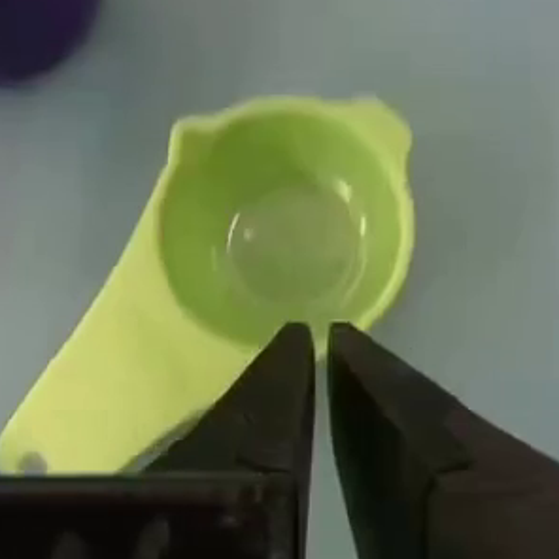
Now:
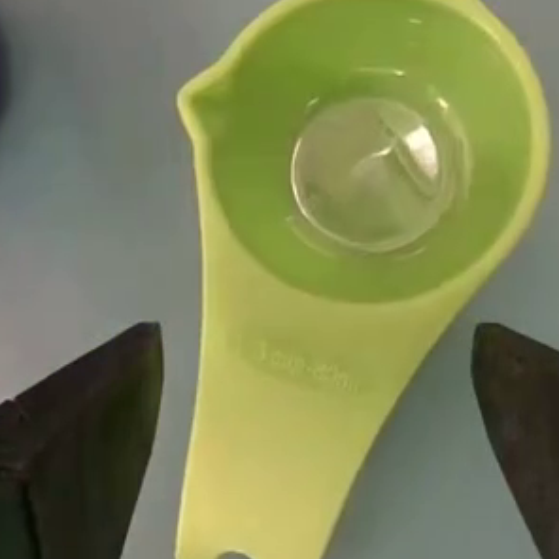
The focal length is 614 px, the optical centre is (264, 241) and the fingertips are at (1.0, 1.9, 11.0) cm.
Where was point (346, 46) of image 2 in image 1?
[318, 154]
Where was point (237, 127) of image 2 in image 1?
[208, 167]
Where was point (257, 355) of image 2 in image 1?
[128, 326]
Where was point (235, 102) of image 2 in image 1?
[214, 151]
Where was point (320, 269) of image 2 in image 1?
[206, 289]
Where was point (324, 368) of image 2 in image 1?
[160, 360]
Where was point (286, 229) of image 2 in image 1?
[205, 251]
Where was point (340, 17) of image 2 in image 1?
[320, 133]
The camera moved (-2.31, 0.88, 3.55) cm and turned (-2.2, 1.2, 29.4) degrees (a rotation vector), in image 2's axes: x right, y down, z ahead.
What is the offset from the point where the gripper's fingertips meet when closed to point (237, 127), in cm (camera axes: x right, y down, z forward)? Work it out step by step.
In image 1: (208, 167)
Lens distortion: small
Corrected for the turn = (208, 167) rotated by (2.2, -1.2, -29.4) degrees = (160, 184)
Parallax in x = 160 - 237 = -77 px
Pixels from centre = 160 - 264 = -104 px
Depth = (focal length * move right - pixels from centre * move ahead) / parallax = (614 * (-2.31) - (-104) * 3.55) / (-77) = (-1418.34 - (-369.2)) / (-77) = -1049.14 / (-77) = 13.6 cm
Right of the camera = (x - centre x) * depth / focal length = (237 - 264) * 13.6 / 614 = -0.6 cm
Down from the camera = (y - centre y) * depth / focal length = (127 - 241) * 13.6 / 614 = -2.5 cm
From the fingertips = (right, down, depth) - fingertips = (-0.6, -2.5, 13.6) - (1.0, 1.9, 11.0) = (-1.6, -4.4, 2.6) cm
Would the fingertips close on that exact spot? no
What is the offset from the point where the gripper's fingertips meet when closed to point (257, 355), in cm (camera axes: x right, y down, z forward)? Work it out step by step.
In image 1: (128, 326)
Lens distortion: small
Corrected for the turn = (128, 326) rotated by (2.2, -1.2, -29.4) degrees = (169, 362)
Parallax in x = 169 - 257 = -88 px
Pixels from centre = 169 - 264 = -95 px
Depth = (focal length * move right - pixels from centre * move ahead) / parallax = (614 * (-2.31) - (-95) * 3.55) / (-88) = (-1418.34 - (-337.25)) / (-88) = -1081.09 / (-88) = 12.3 cm
Right of the camera = (x - centre x) * depth / focal length = (257 - 264) * 12.3 / 614 = -0.1 cm
Down from the camera = (y - centre y) * depth / focal length = (355 - 241) * 12.3 / 614 = 2.3 cm
From the fingertips = (right, down, depth) - fingertips = (-0.1, 2.3, 12.3) - (1.0, 1.9, 11.0) = (-1.1, 0.4, 1.3) cm
Would the fingertips close on that exact spot? maybe
